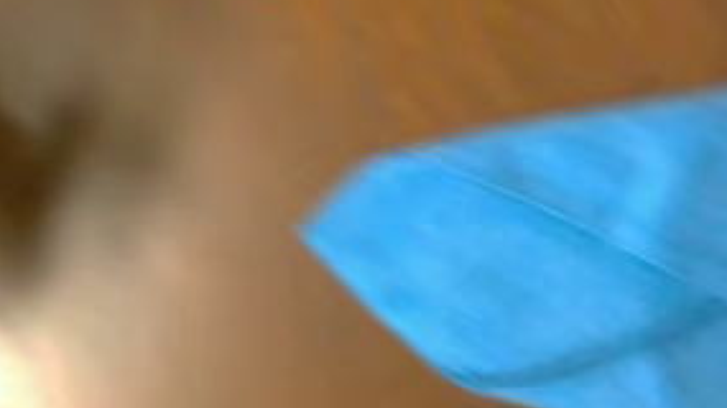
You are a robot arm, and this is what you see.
Query: Estimate, in the real 3D scene, the distance from point (325,39) to point (373,93). Measure in cm. Answer in JSON.
Result: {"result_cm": 3.0}
Query: Estimate, in the real 3D scene, the distance from point (720,59) to point (67,174). Measure in cm. Answer in JSON.
Result: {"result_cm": 27.3}
Query: Estimate, in the real 3D scene, the distance from point (422,256) to point (93,246). Measure in cm. Answer in JSON.
Result: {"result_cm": 14.1}
Query: Is point (373,93) less than 81 centimetres out from the lens? Answer in JSON.
Result: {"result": true}
Query: 80 centimetres: is point (422,256) farther than that from the camera? Answer in JSON.
Result: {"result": false}
